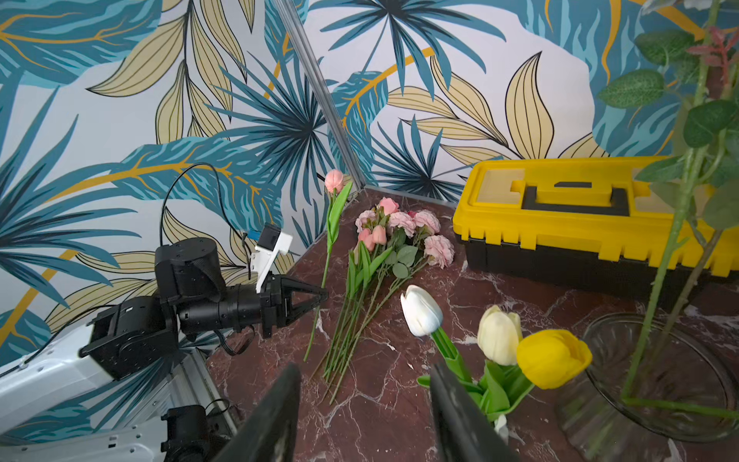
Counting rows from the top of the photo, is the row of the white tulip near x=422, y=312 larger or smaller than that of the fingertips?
smaller

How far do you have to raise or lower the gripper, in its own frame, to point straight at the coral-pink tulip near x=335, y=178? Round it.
down 4 cm

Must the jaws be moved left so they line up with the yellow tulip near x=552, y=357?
no

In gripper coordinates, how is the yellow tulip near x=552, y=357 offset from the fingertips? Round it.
right 13 cm, then down 6 cm, then forward 6 cm

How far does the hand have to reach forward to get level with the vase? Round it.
approximately 10 cm

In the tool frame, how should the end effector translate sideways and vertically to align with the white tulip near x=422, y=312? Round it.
right 5 cm, then down 9 cm

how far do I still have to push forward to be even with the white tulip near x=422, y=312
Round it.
approximately 12 cm

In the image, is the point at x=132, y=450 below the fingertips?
yes

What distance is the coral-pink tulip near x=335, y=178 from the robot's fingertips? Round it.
approximately 39 cm

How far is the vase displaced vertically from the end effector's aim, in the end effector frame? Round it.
down 23 cm

